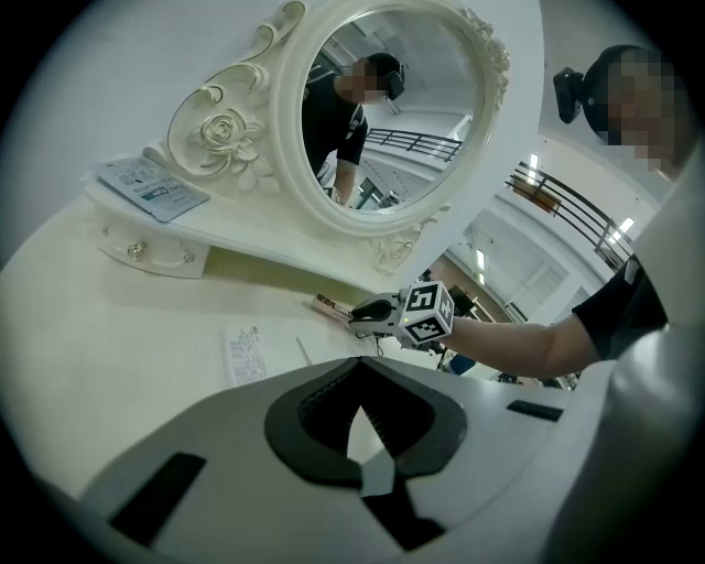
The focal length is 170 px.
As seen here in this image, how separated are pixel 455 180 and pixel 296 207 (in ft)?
1.557

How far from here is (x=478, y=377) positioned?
173.9cm

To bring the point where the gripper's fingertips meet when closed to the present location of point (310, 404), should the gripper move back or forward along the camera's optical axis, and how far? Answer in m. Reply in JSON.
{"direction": "back", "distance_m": 0.049}

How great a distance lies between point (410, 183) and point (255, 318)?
4.442 metres

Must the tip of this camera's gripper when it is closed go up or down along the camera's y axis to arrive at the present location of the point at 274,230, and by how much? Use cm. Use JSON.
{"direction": "up", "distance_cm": 14.1}

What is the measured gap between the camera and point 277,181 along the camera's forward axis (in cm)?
25.2

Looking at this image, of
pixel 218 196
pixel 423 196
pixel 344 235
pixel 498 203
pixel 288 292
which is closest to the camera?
pixel 218 196

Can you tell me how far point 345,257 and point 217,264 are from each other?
0.297 metres

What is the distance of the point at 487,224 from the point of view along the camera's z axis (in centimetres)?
259.3

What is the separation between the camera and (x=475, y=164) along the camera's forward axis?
1.273 feet

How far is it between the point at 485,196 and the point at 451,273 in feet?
12.767

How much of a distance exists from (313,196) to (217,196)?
0.553 ft

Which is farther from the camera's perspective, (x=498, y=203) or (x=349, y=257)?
(x=498, y=203)

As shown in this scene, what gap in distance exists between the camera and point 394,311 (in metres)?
0.317

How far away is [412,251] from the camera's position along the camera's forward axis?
0.573 metres

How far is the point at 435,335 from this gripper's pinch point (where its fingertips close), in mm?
194

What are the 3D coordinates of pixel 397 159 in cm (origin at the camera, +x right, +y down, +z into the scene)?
(115.1, -323.2, 383.9)

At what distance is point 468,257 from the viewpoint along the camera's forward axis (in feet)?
11.903

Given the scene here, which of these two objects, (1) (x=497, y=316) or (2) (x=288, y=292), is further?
(1) (x=497, y=316)

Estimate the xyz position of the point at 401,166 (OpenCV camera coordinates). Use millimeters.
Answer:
(1220, -2905, 3742)

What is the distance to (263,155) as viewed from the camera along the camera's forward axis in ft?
0.701

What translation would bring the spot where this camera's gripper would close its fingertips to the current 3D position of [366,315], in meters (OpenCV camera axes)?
(0.018, 0.027, 0.249)

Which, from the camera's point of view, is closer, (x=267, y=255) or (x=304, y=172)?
(x=267, y=255)

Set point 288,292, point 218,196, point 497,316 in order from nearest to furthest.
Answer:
point 218,196 → point 288,292 → point 497,316

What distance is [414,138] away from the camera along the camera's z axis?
3.662 meters

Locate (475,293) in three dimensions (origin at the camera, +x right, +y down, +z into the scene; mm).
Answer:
(2990, 362, 3580)

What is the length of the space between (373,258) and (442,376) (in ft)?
1.482
